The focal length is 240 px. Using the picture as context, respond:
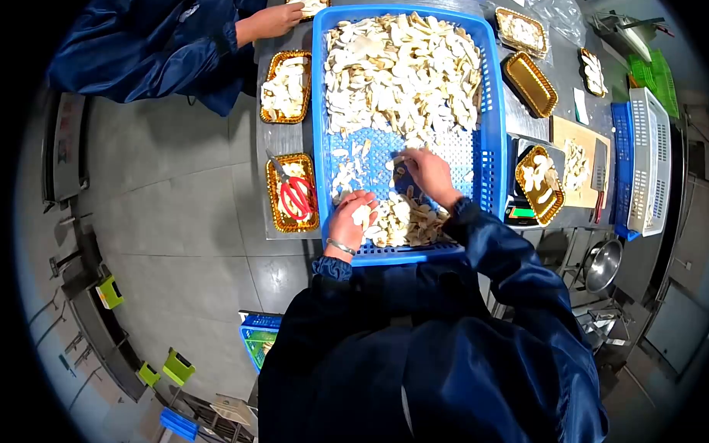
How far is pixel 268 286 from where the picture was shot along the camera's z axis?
4.690 ft

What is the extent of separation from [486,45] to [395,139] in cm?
34.3

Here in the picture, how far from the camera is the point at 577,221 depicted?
0.571 m

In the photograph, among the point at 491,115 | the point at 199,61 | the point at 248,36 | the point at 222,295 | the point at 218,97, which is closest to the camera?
the point at 199,61

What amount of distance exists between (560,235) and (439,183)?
162.4 centimetres

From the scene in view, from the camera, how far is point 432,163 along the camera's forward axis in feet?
1.393

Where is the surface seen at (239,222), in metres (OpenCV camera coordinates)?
(-0.723, 0.008, 1.365)

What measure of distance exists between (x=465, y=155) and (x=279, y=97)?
478 millimetres

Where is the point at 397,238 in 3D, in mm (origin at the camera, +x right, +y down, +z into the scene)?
(101, 40, 550)

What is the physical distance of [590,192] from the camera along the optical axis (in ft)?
1.648

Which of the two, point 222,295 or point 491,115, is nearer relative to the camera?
point 491,115

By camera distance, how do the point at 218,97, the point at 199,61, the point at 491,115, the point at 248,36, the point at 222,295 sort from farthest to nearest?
1. the point at 222,295
2. the point at 218,97
3. the point at 491,115
4. the point at 248,36
5. the point at 199,61

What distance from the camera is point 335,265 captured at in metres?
0.398

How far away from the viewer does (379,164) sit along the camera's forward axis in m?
0.542

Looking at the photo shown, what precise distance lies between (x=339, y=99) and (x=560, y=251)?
1.849m

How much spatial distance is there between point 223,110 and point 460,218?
0.677m

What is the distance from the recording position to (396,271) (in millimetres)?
460

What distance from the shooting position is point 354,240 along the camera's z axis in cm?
44.6

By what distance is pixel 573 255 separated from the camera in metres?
1.268

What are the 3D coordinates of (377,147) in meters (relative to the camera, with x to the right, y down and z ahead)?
(0.051, -0.173, 0.535)

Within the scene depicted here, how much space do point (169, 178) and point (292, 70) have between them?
1.448 m

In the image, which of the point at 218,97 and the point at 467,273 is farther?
the point at 218,97

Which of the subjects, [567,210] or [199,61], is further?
[567,210]
